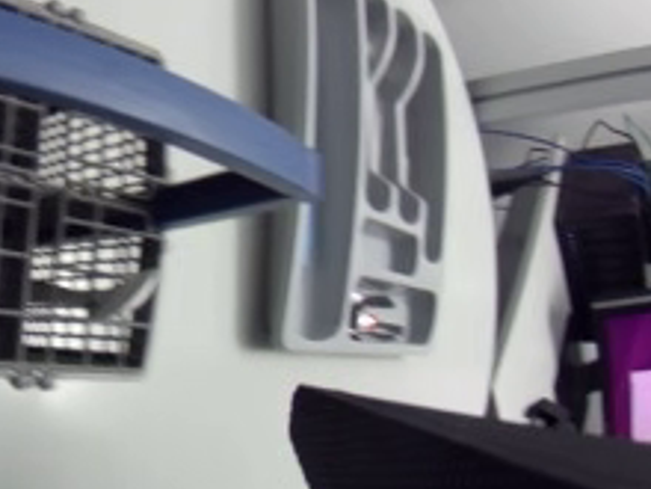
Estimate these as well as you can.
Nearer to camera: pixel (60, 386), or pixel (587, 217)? pixel (60, 386)
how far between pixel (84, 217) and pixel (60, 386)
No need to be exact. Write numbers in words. sixteen centimetres
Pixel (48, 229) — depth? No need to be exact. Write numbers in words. twenty-four centimetres
